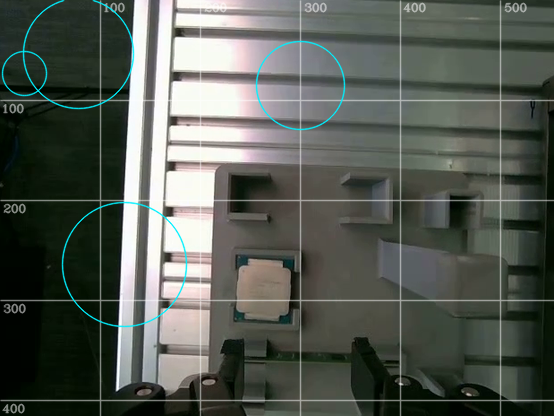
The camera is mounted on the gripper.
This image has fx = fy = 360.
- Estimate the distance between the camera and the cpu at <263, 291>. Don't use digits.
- twenty-nine centimetres
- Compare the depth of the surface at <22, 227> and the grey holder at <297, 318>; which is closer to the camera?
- the grey holder at <297, 318>
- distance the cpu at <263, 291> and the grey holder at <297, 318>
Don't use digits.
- four centimetres
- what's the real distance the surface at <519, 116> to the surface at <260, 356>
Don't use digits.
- thirty centimetres
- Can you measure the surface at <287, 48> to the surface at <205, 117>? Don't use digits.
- ten centimetres
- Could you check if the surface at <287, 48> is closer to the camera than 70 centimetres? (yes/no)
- yes
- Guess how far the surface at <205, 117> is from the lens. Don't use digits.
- thirty-two centimetres
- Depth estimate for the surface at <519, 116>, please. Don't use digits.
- thirty-one centimetres
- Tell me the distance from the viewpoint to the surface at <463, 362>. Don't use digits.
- thirty centimetres
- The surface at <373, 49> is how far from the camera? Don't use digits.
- thirty-two centimetres
